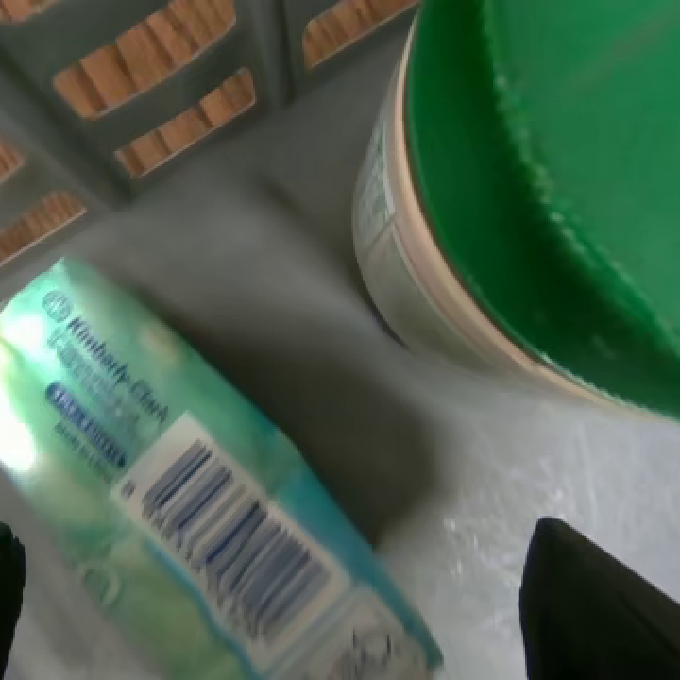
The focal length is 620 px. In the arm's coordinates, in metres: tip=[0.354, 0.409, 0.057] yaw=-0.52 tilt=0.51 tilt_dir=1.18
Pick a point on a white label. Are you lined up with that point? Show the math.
White label: pixel (271, 578)
Spot straight below the gripper: (247, 559)
Offset right in the image ≈ 0.005 m
Offset up in the image ≈ 0.002 m
Image right, in the arm's axes = (cos(yaw), sin(yaw)) = (cos(-0.52), sin(-0.52)) = (0.868, -0.497)
Image up, in the arm's axes = (-sin(yaw), cos(yaw)) = (0.497, 0.868)
Move = offset right · image right + offset up · image up = 0.005 · (0.868, -0.497) + 0.002 · (0.497, 0.868) = (0.005, -0.001) m
New position = tip + move = (0.354, 0.409) + (0.005, -0.001) = (0.359, 0.408) m
Distance to move = √(0.005² + (-0.001)²) = 0.005 m
Lined up (within 0.02 m)? 0.005 < 0.02, so yes
